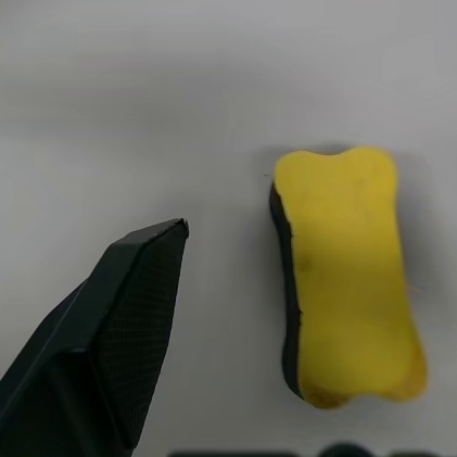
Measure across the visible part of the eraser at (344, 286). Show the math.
Actual size ≈ 6.6 cm
Endpoints: (330, 154), (357, 397)
Apparent size = √((357 - 330)² + (397 - 154)²) = 244 px
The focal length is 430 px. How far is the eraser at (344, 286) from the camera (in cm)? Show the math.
Depth = focal length × actual size / apparent size = 430 × 6.6 / 244 = 11.6 cm
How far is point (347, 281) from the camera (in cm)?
11.4
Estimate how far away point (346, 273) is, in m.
0.115
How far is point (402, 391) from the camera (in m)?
0.107
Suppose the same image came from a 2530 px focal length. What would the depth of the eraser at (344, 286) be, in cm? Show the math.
Depth = focal length × actual size / apparent size = 2530 × 6.6 / 244 = 68.4 cm
